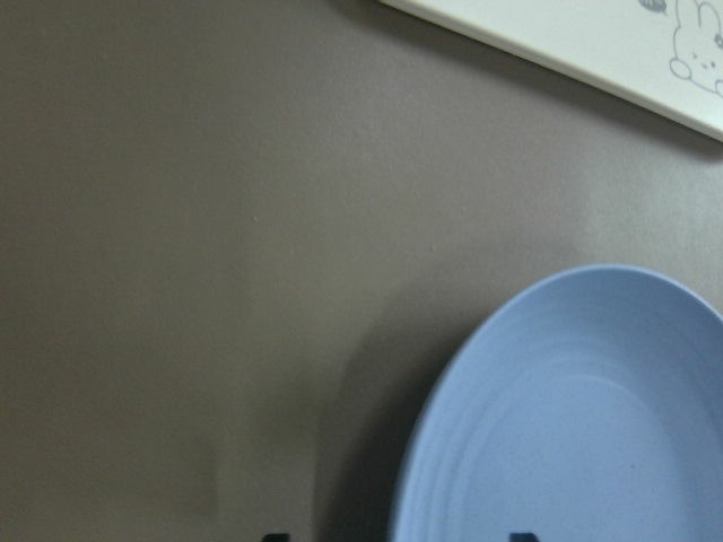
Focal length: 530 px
The point at <721, 471> is at a depth of 25.9 centimetres.
The point at <525, 387> sits 22.2 centimetres from the camera.
The point at <480, 516> lies at roughly 20.4 centimetres from the camera.
The depth of the point at <371, 98> is 21.6 centimetres.
From where the picture was taken, the point at <308, 22> is about 21.0 centimetres away.
The range from the camera to the point at <656, 300> is 23.5 centimetres.
